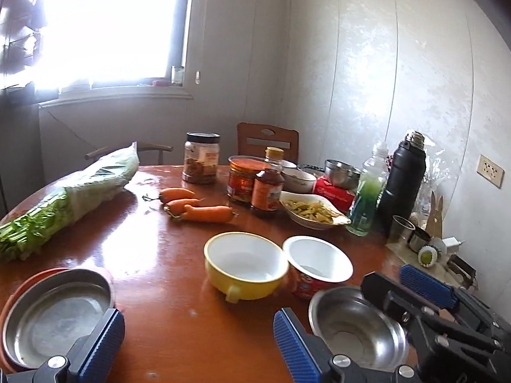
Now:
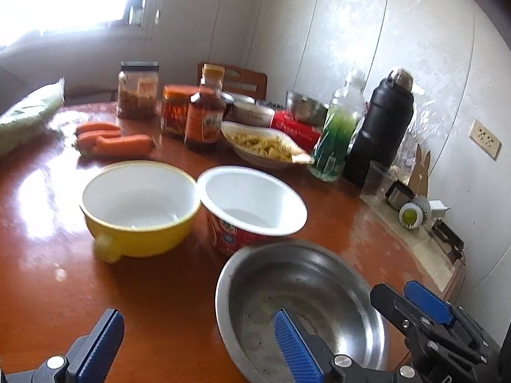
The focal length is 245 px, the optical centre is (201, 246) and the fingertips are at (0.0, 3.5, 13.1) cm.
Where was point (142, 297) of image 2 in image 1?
[254, 327]
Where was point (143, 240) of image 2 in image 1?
[257, 288]
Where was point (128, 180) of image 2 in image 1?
[229, 245]
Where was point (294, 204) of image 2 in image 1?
[342, 260]
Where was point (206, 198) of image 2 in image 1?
[291, 259]
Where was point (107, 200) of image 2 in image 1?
[222, 260]
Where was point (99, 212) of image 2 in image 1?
[224, 269]
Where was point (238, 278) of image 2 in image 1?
[317, 313]
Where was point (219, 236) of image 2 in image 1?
[298, 284]
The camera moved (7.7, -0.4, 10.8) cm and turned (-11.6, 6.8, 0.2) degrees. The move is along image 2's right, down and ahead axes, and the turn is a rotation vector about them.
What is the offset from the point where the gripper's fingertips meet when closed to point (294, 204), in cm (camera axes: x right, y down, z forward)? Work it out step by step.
Same point in image 1: (342, 260)
Lens distortion: too large to triangulate
Depth by eye ≈ 23.5 cm
Right of the camera ≈ 9.5 cm
Down from the camera ≈ -4.3 cm
From the fingertips = (right, down, depth) − fingertips = (9.5, -4.3, 23.5) − (0.0, 3.5, 13.1) = (9.5, -7.8, 10.4) cm
Between the fingers? no
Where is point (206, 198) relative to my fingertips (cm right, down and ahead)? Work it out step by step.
Same point in image 1: (291, 259)
Lens distortion: too large to triangulate
Depth by eye ≈ 20.8 cm
Right of the camera = (x − centre x) × depth / focal length = (206 − 201) × 20.8 / 245 = 0.4 cm
Down from the camera = (y − centre y) × depth / focal length = (198 − 246) × 20.8 / 245 = -4.1 cm
From the fingertips = (right, down, depth) − fingertips = (0.4, -4.1, 20.8) − (0.0, 3.5, 13.1) = (0.4, -7.6, 7.7) cm
Between the fingers? no
